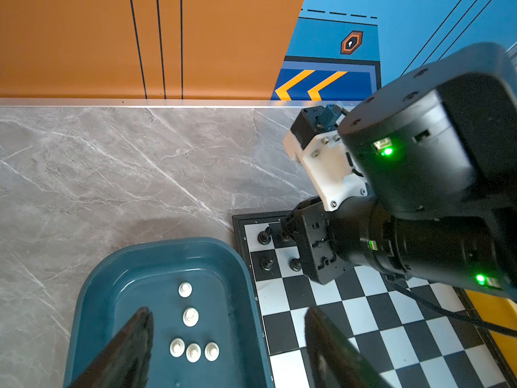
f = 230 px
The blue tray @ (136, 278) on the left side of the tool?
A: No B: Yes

B

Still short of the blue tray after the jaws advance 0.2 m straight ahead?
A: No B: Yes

A

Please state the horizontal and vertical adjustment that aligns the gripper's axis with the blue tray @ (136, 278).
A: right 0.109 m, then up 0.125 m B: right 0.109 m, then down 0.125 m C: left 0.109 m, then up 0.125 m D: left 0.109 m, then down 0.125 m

D

